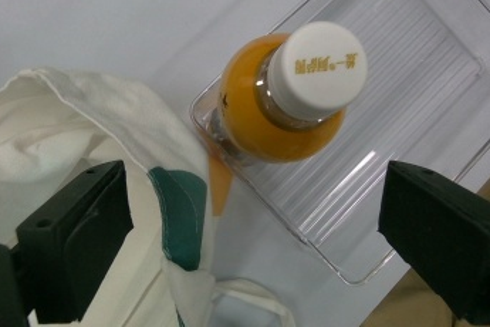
Ignore everything else; how wide is the white cap @ (317, 66)?
A. 0.016 meters B. 0.008 meters C. 0.032 meters D. 0.004 meters
Answer:
C.
Find the depth of the white cap @ (317, 66).
A. 0.049 meters B. 0.096 meters
Answer:
B.
As seen in the photo, which lies farther from the camera: the bottle @ (294, 74) or the bag @ (13, 138)?
A. the bag B. the bottle
Answer:
A.
Find the distance between the white cap @ (317, 66) and the bag @ (13, 138).
A. 0.168 meters B. 0.358 meters
Answer:
A.
